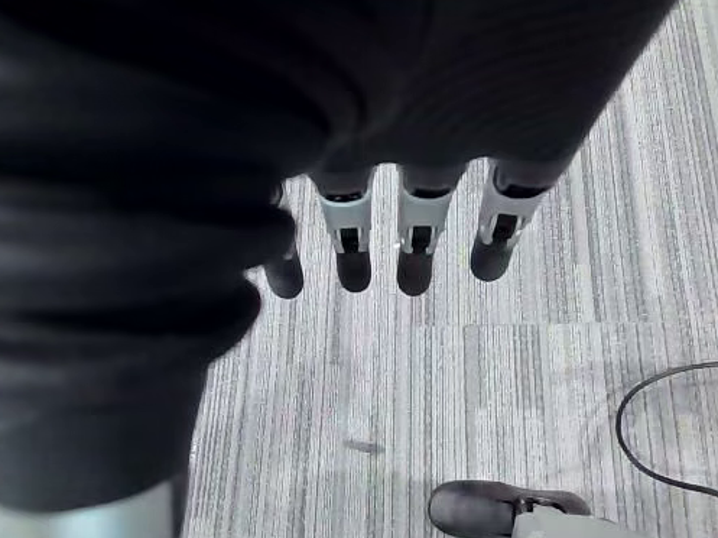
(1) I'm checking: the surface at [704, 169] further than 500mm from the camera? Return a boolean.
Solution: True
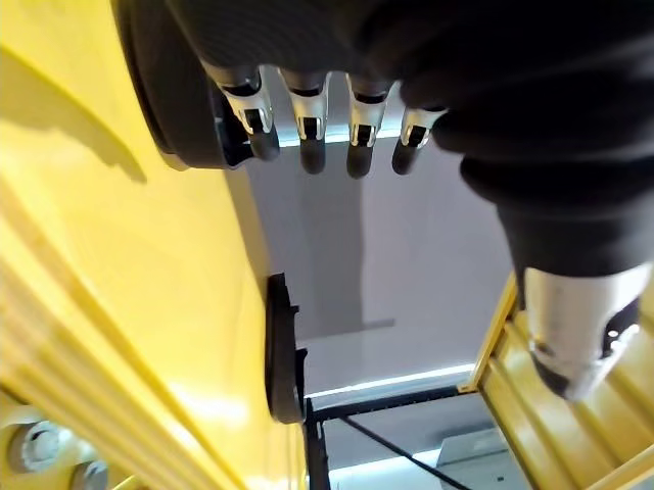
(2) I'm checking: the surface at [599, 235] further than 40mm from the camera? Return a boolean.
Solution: True
